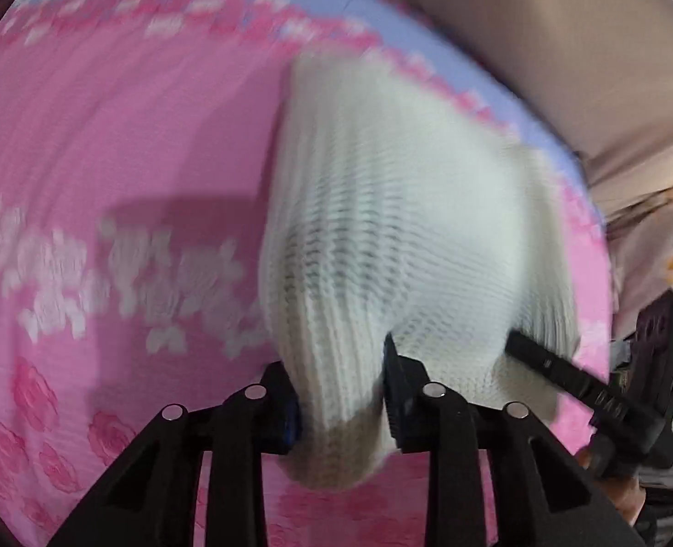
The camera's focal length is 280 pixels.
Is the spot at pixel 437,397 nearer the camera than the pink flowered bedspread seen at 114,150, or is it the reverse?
the spot at pixel 437,397
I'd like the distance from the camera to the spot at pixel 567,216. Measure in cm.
36.5 cm
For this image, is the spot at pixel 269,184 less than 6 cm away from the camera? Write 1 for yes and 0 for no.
0
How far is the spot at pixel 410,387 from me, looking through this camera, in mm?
80 mm
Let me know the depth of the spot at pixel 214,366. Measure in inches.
4.3 in
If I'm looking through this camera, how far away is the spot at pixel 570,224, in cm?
36.6 cm
